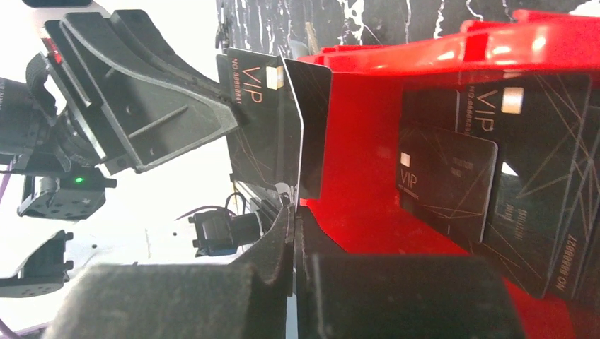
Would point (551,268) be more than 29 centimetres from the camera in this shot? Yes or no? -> no
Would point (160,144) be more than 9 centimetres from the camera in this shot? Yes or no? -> yes
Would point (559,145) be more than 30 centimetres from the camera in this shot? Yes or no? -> no
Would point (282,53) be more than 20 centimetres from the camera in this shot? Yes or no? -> yes
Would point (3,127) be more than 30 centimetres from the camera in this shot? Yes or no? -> no
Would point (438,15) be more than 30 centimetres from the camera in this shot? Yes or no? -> no
